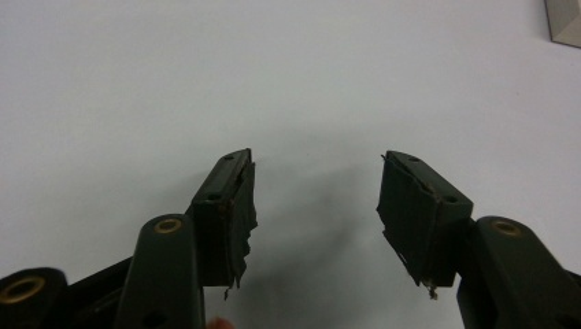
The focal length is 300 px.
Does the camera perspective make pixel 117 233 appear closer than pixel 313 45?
Yes

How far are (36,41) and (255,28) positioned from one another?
0.117 m

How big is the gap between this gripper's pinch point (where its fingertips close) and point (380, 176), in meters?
0.036

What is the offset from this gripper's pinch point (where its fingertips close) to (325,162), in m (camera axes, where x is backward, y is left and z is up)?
(-0.021, -0.006, 0.009)

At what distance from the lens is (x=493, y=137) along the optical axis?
0.476 feet

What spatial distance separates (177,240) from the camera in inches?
2.52

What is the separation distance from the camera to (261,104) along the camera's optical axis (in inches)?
5.79

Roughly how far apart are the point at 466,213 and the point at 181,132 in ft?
0.386

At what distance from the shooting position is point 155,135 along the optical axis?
136 mm

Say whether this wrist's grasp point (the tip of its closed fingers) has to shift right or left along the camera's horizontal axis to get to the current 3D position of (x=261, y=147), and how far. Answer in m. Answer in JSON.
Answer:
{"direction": "left", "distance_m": 0.023}

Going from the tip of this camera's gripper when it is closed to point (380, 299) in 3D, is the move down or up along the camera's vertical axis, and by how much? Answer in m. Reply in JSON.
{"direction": "down", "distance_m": 0.042}

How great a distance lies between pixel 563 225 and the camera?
126 mm

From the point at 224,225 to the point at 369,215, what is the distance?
0.072 metres

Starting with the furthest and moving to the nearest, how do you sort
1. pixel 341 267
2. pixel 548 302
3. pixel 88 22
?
pixel 88 22 → pixel 341 267 → pixel 548 302

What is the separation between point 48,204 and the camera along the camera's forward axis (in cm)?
11.9

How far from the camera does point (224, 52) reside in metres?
0.161

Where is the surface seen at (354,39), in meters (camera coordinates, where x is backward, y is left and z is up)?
(-0.171, -0.037, 0.072)

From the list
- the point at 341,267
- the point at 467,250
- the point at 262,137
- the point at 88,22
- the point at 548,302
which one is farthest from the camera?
the point at 88,22

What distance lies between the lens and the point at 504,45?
0.174 meters

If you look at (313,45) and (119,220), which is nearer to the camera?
(119,220)

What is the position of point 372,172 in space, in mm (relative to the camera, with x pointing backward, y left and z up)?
(-134, -37, -3)

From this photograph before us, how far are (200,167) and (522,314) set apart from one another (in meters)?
0.115

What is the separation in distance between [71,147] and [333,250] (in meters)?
0.122

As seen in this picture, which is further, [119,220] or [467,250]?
[119,220]

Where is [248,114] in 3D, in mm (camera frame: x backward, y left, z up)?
(-144, 20, 24)

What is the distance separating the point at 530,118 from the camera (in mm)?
151

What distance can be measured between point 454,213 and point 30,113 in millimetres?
177
